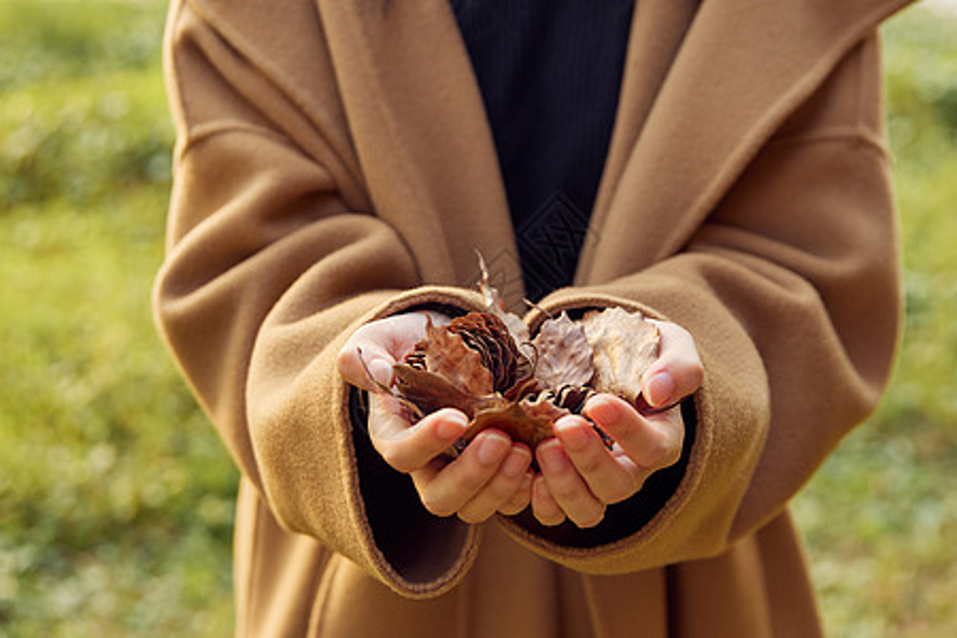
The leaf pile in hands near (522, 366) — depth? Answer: Depth: 101.2 centimeters.
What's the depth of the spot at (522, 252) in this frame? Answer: It's roughly 126.1 centimeters from the lens.
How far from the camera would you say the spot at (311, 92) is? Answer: That's 121.5 centimeters.
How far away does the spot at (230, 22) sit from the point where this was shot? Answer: Approximately 122.0 centimeters.
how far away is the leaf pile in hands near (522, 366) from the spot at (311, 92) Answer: I'd say 31.7 centimeters.
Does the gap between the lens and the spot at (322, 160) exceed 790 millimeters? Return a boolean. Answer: True
